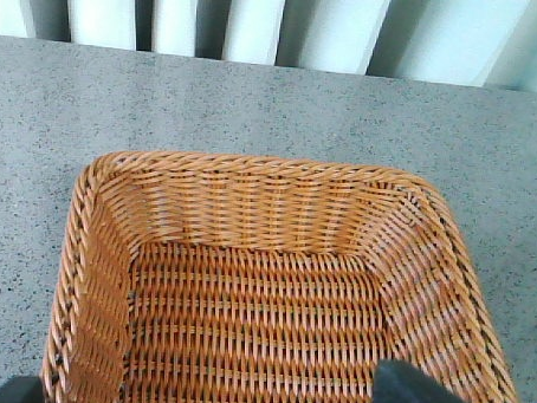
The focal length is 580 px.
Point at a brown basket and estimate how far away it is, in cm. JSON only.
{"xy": [237, 290], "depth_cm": 39.4}
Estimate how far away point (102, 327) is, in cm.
33.6
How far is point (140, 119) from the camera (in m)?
0.506
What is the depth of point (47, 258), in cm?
40.4
